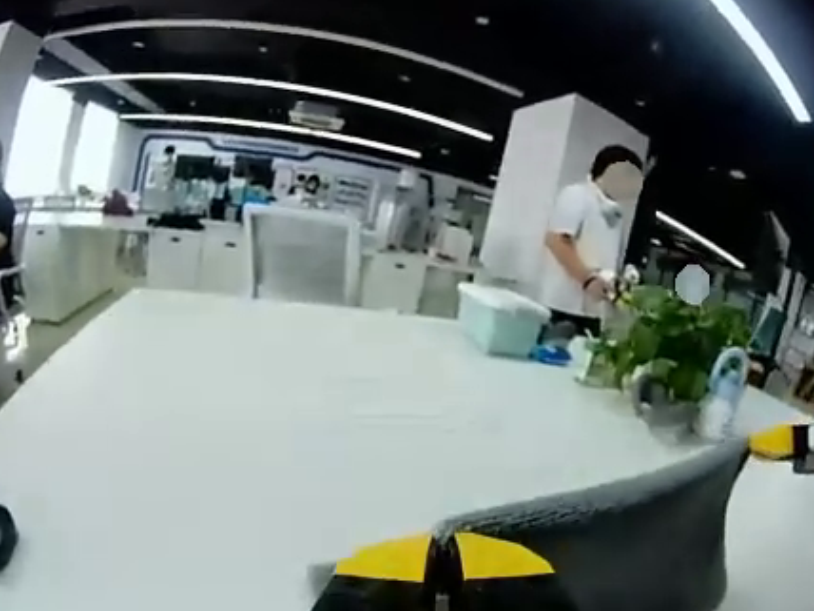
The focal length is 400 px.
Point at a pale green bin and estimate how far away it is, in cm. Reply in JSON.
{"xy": [503, 320], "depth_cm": 96.5}
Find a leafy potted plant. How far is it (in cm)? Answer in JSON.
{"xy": [676, 345], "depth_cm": 77.3}
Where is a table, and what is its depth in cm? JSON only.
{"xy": [227, 440], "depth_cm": 40.2}
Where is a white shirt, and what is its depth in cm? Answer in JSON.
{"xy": [590, 240], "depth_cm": 173.2}
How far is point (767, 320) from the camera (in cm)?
156.3
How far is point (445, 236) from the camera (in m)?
3.527
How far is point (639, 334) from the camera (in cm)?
83.7
